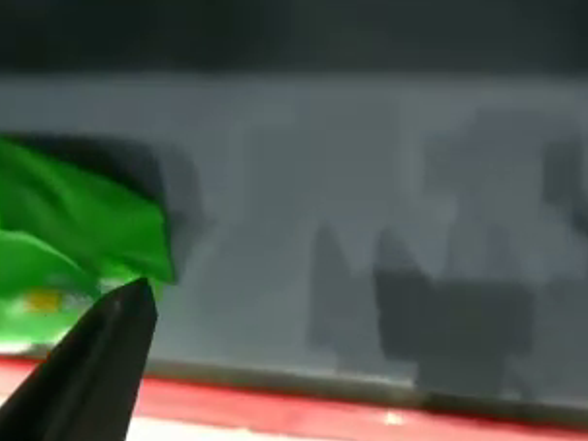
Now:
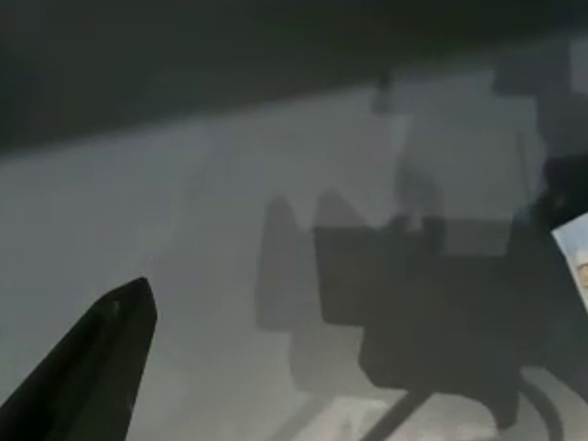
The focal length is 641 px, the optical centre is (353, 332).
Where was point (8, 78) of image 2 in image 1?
[279, 13]
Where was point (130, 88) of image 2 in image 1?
[387, 42]
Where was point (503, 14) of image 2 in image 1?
out of view
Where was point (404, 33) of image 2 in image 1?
out of view
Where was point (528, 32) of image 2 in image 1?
out of view
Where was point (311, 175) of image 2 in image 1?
[531, 144]
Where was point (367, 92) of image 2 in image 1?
out of view
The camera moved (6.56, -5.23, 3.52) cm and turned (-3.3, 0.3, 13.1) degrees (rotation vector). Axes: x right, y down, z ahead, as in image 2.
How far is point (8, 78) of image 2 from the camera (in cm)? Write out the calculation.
Same point in image 1: (279, 13)
Lens distortion: small
Without the rotation = (279, 13) rotated by (3.3, -0.3, -13.1) degrees = (196, -8)
Disparity in x = 196 − 8 = 188 px
Pixels from centre = 196 − 353 = -157 px
Depth = (focal length × move right − pixels from centre × move ahead) ÷ disparity = (641 × 6.56 − (-157) × 3.52) ÷ 188 = (4204.96 − (-552.64)) ÷ 188 = 4757.6 ÷ 188 = 25.3 cm
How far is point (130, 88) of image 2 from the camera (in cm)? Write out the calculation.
Same point in image 1: (387, 42)
Lens distortion: small
Without the rotation = (387, 42) rotated by (3.3, -0.3, -13.1) degrees = (312, -3)
Disparity in x = 312 − 130 = 182 px
Pixels from centre = 312 − 353 = -41 px
Depth = (focal length × move right − pixels from centre × move ahead) ÷ disparity = (641 × 6.56 − (-41) × 3.52) ÷ 182 = (4204.96 − (-144.32)) ÷ 182 = 4349.28 ÷ 182 = 23.9 cm
